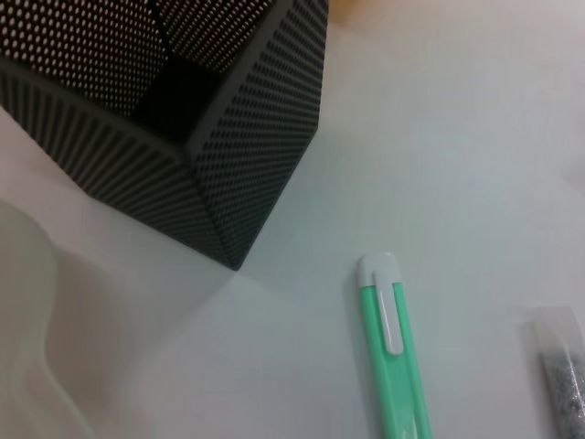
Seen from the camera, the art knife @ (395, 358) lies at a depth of 0.194 meters.
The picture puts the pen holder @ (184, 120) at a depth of 0.227 meters.
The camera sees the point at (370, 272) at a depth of 0.209 meters.
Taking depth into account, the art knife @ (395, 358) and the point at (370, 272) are 0.033 meters apart.
